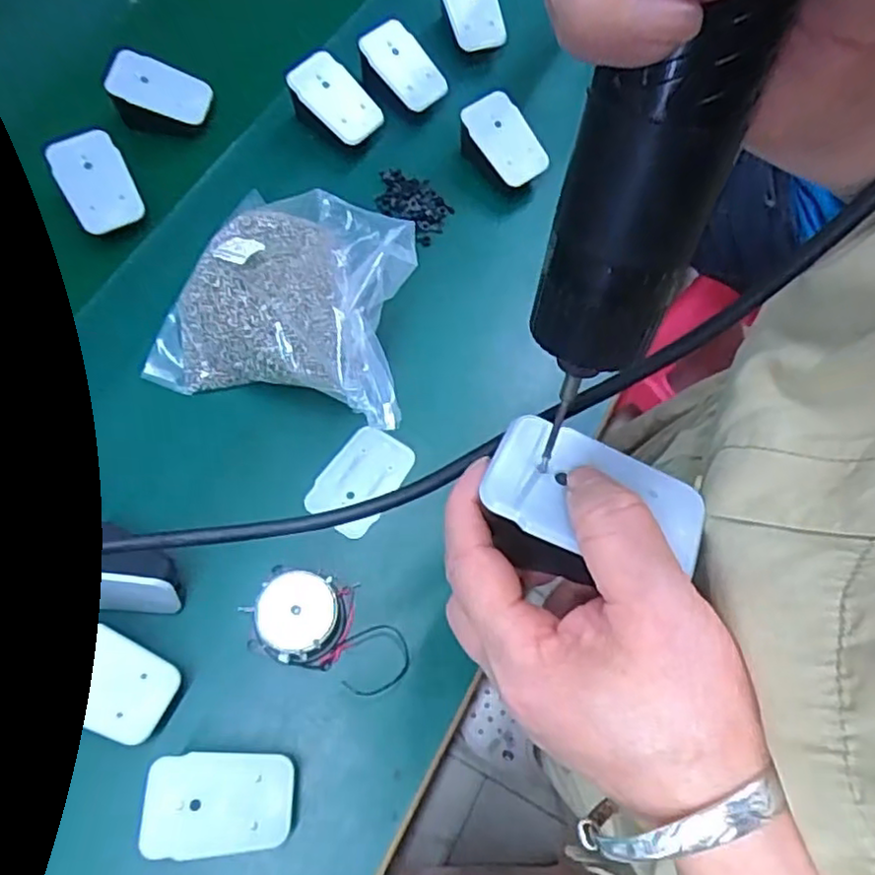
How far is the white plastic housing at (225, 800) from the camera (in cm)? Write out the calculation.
Opposite edges: (142, 806), (293, 806)
Actual size ≈ 7.7 cm
Size in the image = 293 - 142 = 151 px
Focal length ≈ 690 px
Depth = focal length × actual size / size in the image = 690 × 7.7 / 151 = 35.2 cm
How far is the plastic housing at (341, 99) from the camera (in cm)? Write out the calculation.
Opposite edges: (299, 63), (370, 137)
Actual size ≈ 7.9 cm
Size in the image = √((370 - 299)² + (137 - 63)²) = 103 px
Depth = focal length × actual size / size in the image = 690 × 7.9 / 103 = 52.9 cm
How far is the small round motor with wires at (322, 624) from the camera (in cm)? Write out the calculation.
Opposite edges: (256, 596), (407, 671)
Actual size ≈ 9.6 cm
Size in the image = √((407 - 256)² + (671 - 596)²) = 169 px
Depth = focal length × actual size / size in the image = 690 × 9.6 / 169 = 39.2 cm
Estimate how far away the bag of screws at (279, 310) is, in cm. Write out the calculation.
Opposite edges: (141, 371), (400, 418)
Actual size ≈ 16.7 cm
Size in the image = √((400 - 141)² + (418 - 371)²) = 263 px
Depth = focal length × actual size / size in the image = 690 × 16.7 / 263 = 43.8 cm
